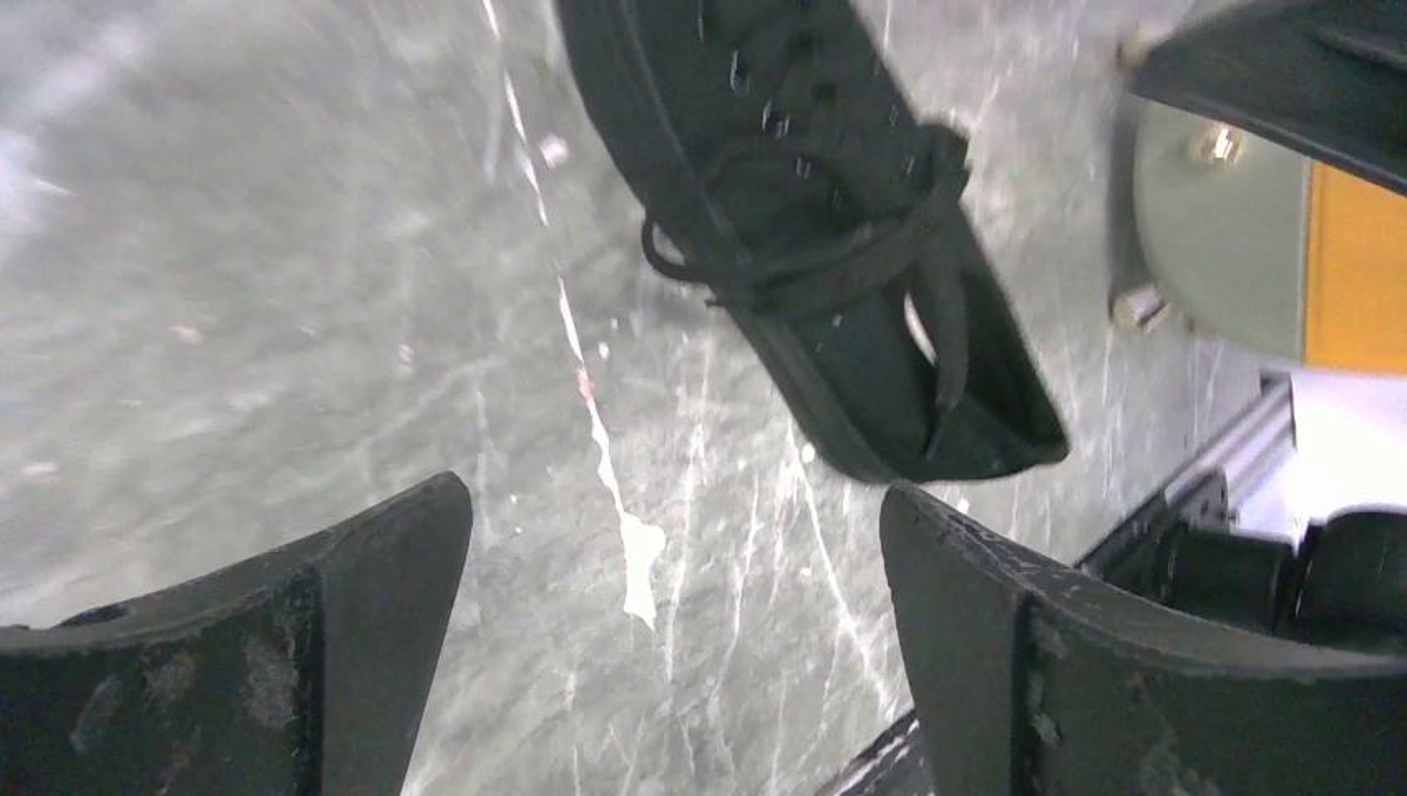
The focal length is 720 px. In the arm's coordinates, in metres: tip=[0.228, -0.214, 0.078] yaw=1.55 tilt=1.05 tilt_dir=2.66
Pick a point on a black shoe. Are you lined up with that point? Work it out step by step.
Black shoe: at (793, 181)
Going straight down, the gripper lands at: (527, 462)
Error right in the image ≈ 0.067 m
Error up in the image ≈ 0.084 m
Image right, in the arm's axes = (cos(yaw), sin(yaw)) = (cos(1.55), sin(1.55)) = (0.021, 1.000)
Image up, in the arm's axes = (-sin(yaw), cos(yaw)) = (-1.000, 0.021)
Move = error right × image right + error up × image up = 0.067 × (0.021, 1.000) + 0.084 × (-1.000, 0.021) = (-0.083, 0.069) m
Target = tip + move = (0.228, -0.214) + (-0.083, 0.069) = (0.145, -0.145) m
Length of the move = √((-0.083)² + 0.069²) = 0.108 m
Lined up (within 0.02 m)? 0.108 ≥ 0.02, so no
